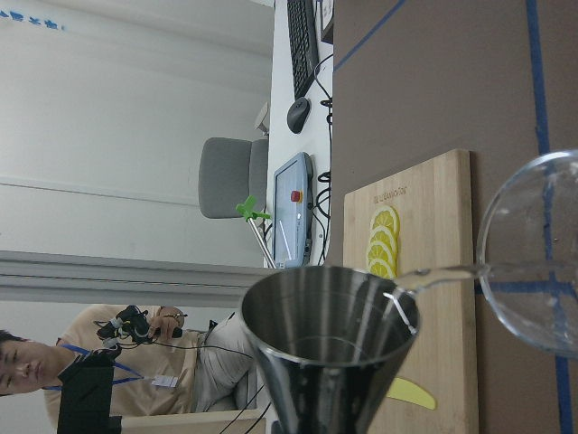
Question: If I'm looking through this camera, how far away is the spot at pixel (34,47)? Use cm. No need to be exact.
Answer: 246 centimetres

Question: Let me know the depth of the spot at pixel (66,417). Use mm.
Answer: 1045 millimetres

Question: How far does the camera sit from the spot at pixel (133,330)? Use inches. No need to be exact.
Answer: 47 inches

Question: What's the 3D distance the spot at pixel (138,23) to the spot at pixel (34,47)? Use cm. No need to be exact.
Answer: 67 centimetres

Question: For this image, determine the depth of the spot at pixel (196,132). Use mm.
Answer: 2728 millimetres

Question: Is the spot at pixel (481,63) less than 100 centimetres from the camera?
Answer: yep

